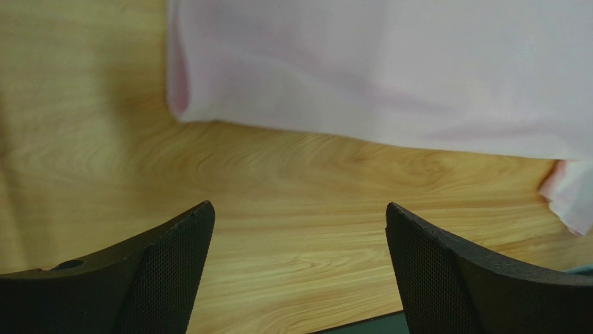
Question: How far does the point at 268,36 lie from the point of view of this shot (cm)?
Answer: approximately 15.8 cm

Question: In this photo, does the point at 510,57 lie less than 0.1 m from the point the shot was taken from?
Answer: nope

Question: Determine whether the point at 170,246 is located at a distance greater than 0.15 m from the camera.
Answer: nope

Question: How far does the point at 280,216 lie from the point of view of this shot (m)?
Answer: approximately 0.209 m

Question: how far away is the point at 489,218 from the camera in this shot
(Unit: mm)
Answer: approximately 309 mm

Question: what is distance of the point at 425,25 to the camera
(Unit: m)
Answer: approximately 0.190 m

